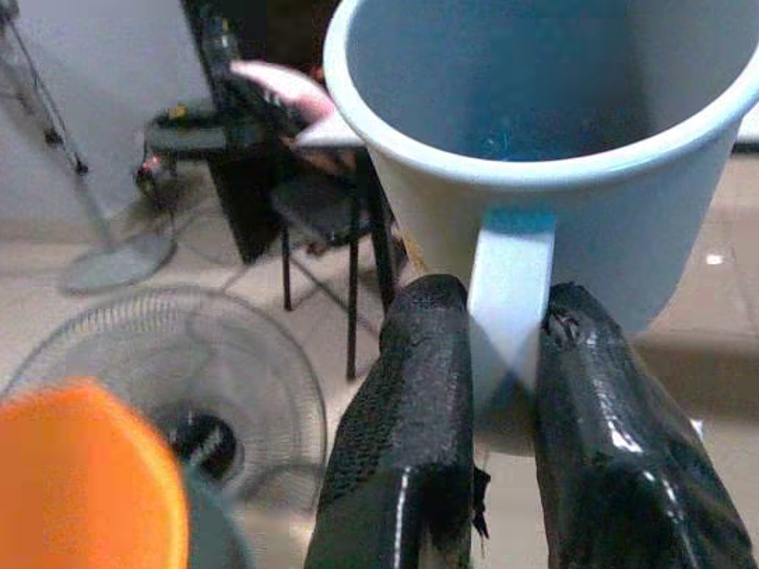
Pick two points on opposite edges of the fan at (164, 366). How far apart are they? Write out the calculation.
True size ≈ 38.5 cm
Opposite edges: (68, 322), (324, 440)
Size in pixels = √((324 − 68)² + (440 − 322)²) = 282 px
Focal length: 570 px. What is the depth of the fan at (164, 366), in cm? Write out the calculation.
Depth = focal length × true size / size in pixels = 570 × 38.5 / 282 = 77.8 cm
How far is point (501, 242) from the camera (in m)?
0.082
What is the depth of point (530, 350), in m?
0.080
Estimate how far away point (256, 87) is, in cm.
99.8
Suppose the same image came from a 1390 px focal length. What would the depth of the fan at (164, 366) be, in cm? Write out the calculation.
Depth = focal length × true size / size in pixels = 1390 × 38.5 / 282 = 189.8 cm
